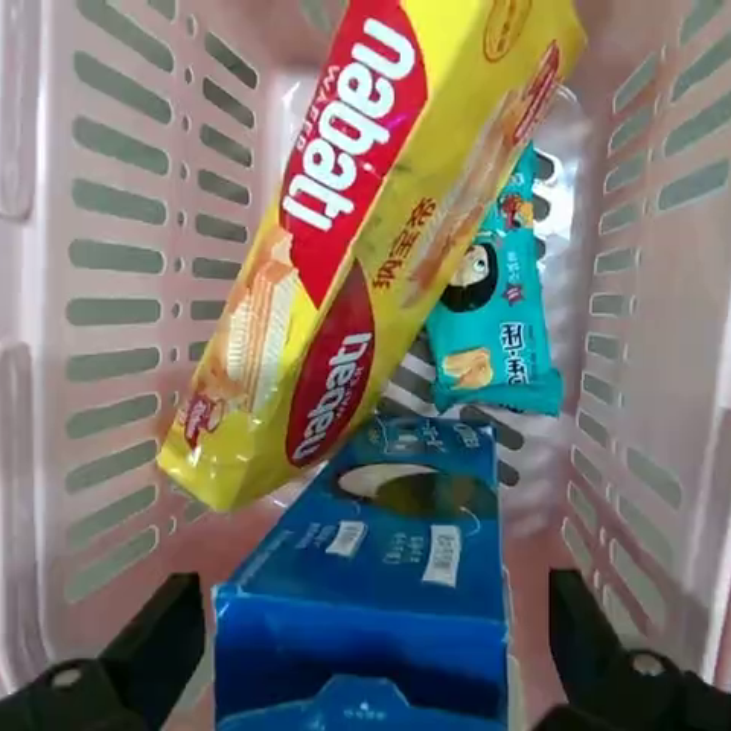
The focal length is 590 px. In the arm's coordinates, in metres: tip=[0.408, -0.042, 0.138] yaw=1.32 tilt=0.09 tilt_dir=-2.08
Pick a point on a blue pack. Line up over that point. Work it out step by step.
Blue pack: at (367, 609)
Where the gripper would land: (380, 574)
Error right in the image: about 0.004 m
Error up in the image: about 0.011 m, after correcting for the viewing angle (in raw pixels, the point is below the landing spot)
Image right, in the arm's axes = (cos(yaw), sin(yaw)) = (cos(1.32), sin(1.32)) = (0.248, 0.969)
Image up, in the arm's axes = (-sin(yaw), cos(yaw)) = (-0.969, 0.248)
Move = error right * image right + error up * image up = 0.004 * (0.248, 0.969) + 0.011 * (-0.969, 0.248) = (-0.010, 0.007) m
Target = tip + move = (0.408, -0.042) + (-0.010, 0.007) = (0.398, -0.035) m
Length of the move = sqrt((-0.010)^2 + 0.007^2) = 0.012 m
Lined up before the move (within 0.02 m)? 0.012 < 0.02, so yes
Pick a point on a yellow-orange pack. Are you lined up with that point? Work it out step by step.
Yellow-orange pack: at (367, 227)
Where the gripper would land: (380, 574)
Error right in the image: about -0.005 m
Error up in the image: about 0.094 m
Image right, in the arm's axes = (cos(yaw), sin(yaw)) = (cos(1.32), sin(1.32)) = (0.248, 0.969)
Image up, in the arm's axes = (-sin(yaw), cos(yaw)) = (-0.969, 0.248)
Move = error right * image right + error up * image up = -0.005 * (0.248, 0.969) + 0.094 * (-0.969, 0.248) = (-0.092, 0.018) m
Target = tip + move = (0.408, -0.042) + (-0.092, 0.018) = (0.316, -0.024) m
Length of the move = sqrt((-0.092)^2 + 0.018^2) = 0.094 m
Lined up (within 0.02 m)? 0.094 >= 0.02, so no
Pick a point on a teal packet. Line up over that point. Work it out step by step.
Teal packet: at (492, 312)
Where the gripper would land: (380, 574)
Error right in the image: about 0.033 m
Error up in the image: about 0.068 m
Image right, in the arm's axes = (cos(yaw), sin(yaw)) = (cos(1.32), sin(1.32)) = (0.248, 0.969)
Image up, in the arm's axes = (-sin(yaw), cos(yaw)) = (-0.969, 0.248)
Move = error right * image right + error up * image up = 0.033 * (0.248, 0.969) + 0.068 * (-0.969, 0.248) = (-0.058, 0.049) m
Target = tip + move = (0.408, -0.042) + (-0.058, 0.049) = (0.350, 0.007) m
Length of the move = sqrt((-0.058)^2 + 0.049^2) = 0.076 m
Lined up before the move (within 0.02 m)? 0.076 >= 0.02, so no
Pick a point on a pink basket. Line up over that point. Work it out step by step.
Pink basket: at (31, 227)
Where the gripper would land: (380, 574)
Error right in the image: about -0.089 m
Error up in the image: about 0.092 m
Image right, in the arm's axes = (cos(yaw), sin(yaw)) = (cos(1.32), sin(1.32)) = (0.248, 0.969)
Image up, in the arm's axes = (-sin(yaw), cos(yaw)) = (-0.969, 0.248)
Move = error right * image right + error up * image up = -0.089 * (0.248, 0.969) + 0.092 * (-0.969, 0.248) = (-0.111, -0.063) m
Target = tip + move = (0.408, -0.042) + (-0.111, -0.063) = (0.297, -0.105) m
Length of the move = sqrt((-0.111)^2 + (-0.063)^2) = 0.128 m
Lined up before the move (within 0.02 m)? 0.128 >= 0.02, so no
